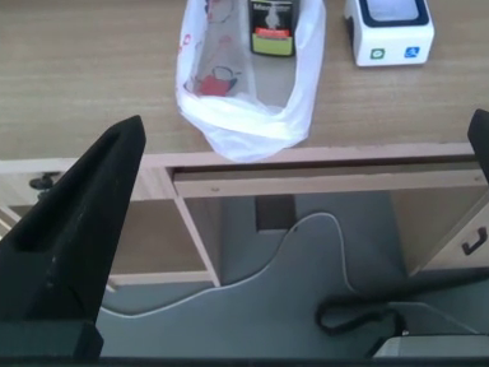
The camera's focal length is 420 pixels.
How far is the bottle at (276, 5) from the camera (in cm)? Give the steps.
Real size ≈ 6.0 cm
Edges: (248, 6), (298, 5)
Apparent size = sqrt((298 - 248)^2 + (6 - 5)^2) = 50 px
Depth = focal length * real size / apparent size = 420 * 6.0 / 50 = 50.4 cm
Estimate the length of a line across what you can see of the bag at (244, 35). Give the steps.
Real size ≈ 15.9 cm
Edges: (182, 27), (322, 45)
Apparent size = sqrt((322 - 182)^2 + (45 - 27)^2) = 141 px
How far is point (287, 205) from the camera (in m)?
1.232
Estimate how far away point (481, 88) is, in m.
0.543
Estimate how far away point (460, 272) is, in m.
1.125
